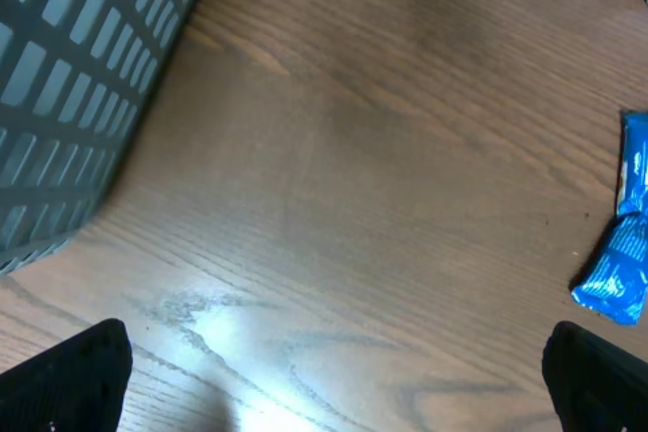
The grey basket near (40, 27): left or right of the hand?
Left for the grey basket near (40, 27).

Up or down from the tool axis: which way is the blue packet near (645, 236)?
It's down in the gripper's frame.

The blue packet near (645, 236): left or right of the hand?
Right for the blue packet near (645, 236).

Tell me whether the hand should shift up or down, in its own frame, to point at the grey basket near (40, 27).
Go up.

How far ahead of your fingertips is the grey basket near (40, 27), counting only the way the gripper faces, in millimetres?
Something like 117 mm.

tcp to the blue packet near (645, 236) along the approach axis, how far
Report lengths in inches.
The blue packet near (645, 236): 9.7 in.

